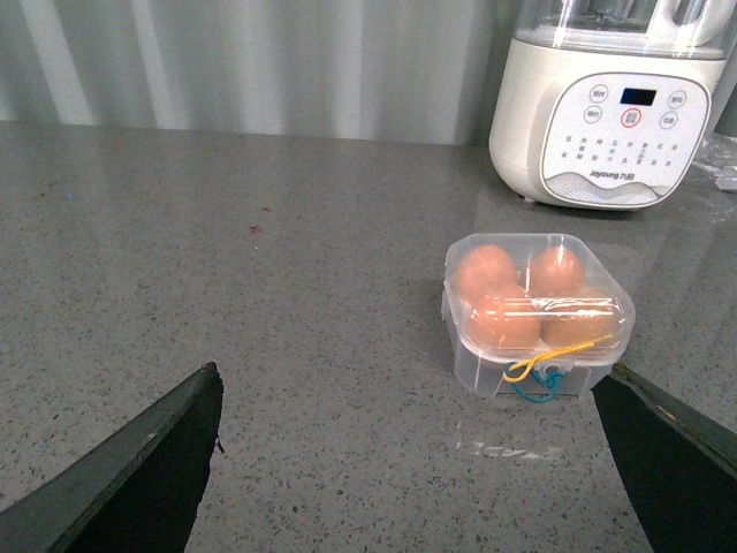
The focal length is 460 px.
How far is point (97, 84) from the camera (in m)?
0.70
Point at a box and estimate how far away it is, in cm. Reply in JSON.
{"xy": [525, 296], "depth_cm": 25.2}
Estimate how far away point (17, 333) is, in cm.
30.0
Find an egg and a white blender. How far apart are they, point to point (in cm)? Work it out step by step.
Egg: pixel (487, 270), depth: about 29.2 cm
White blender: pixel (610, 81), depth: about 42.2 cm
Difference across the image: about 23.3 cm
Depth difference = 42.2 - 29.2 = 13.0 cm
Distance = sqrt(difference across the image^2 + depth difference^2) = sqrt(23.3^2 + 13.0^2) = 26.7 cm
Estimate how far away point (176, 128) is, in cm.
73.3
